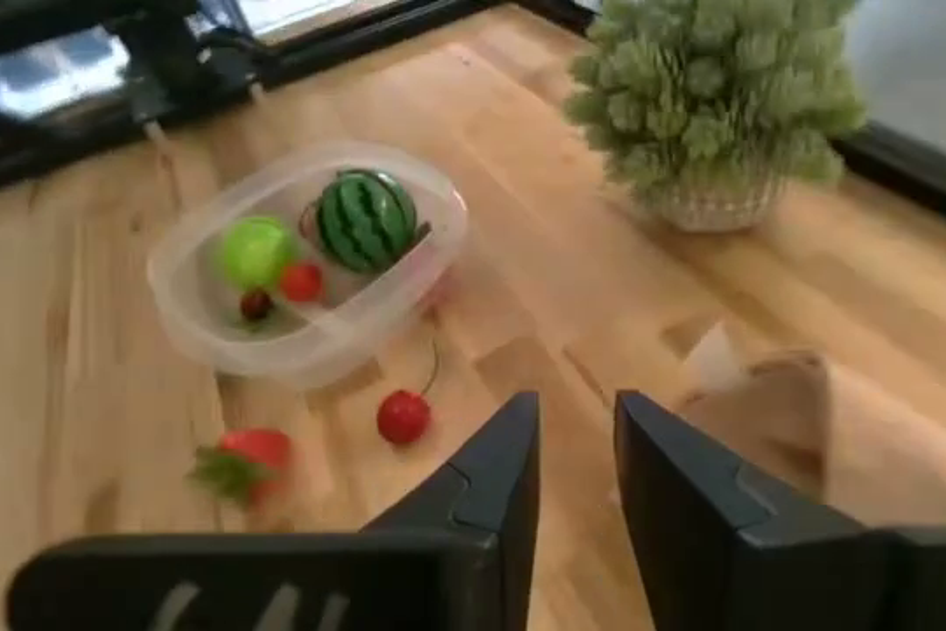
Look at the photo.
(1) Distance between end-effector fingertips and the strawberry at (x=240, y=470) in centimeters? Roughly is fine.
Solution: 22 centimeters
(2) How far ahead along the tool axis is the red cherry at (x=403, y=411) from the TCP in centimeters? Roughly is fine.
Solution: 15 centimeters
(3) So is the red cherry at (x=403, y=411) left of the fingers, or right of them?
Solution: left
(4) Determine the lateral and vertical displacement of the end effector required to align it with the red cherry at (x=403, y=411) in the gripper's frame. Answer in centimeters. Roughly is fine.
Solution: 7 centimeters left, then 9 centimeters down
